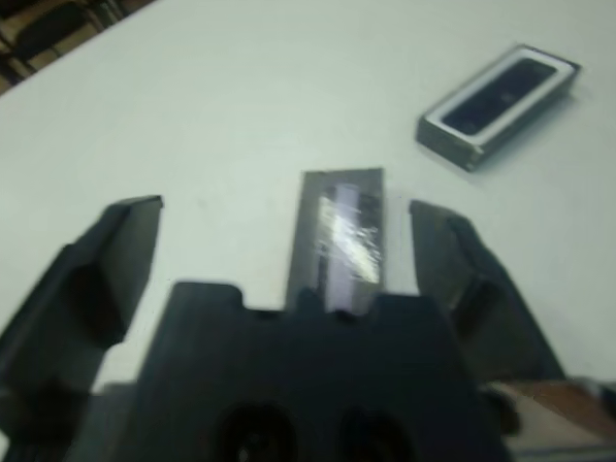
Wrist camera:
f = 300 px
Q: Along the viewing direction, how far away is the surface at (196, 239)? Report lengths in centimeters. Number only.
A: 23.0
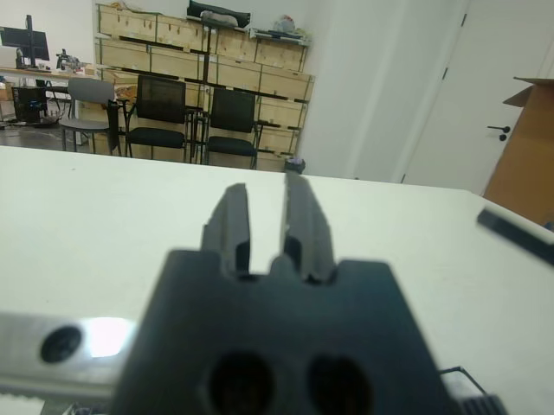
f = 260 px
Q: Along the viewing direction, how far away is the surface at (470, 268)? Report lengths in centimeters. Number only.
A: 38.1
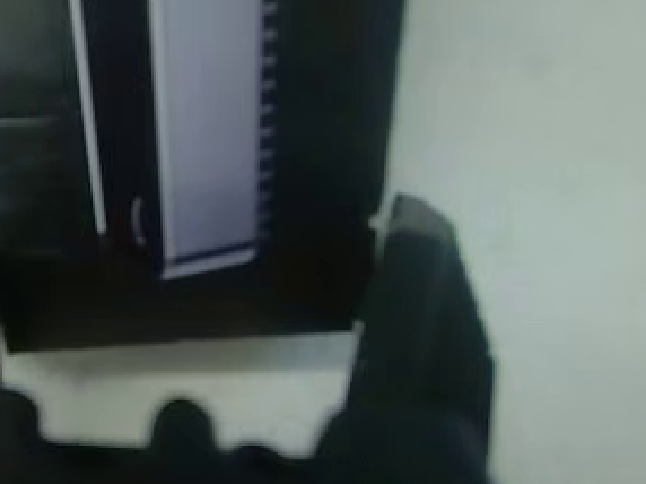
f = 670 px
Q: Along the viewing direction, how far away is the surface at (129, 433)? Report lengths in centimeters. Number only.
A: 11.4
